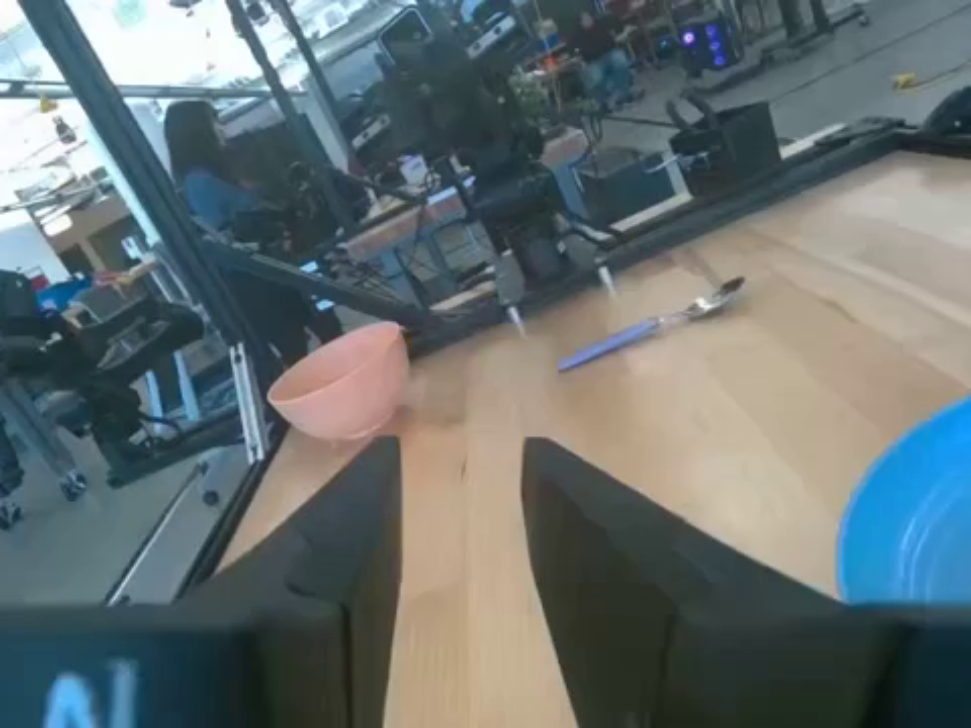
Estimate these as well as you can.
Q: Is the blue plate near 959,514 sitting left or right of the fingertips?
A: From what I can see, right.
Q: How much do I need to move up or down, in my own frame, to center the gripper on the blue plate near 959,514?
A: Move 98 millimeters down.
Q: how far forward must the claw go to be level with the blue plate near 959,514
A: Estimated 134 millimeters.
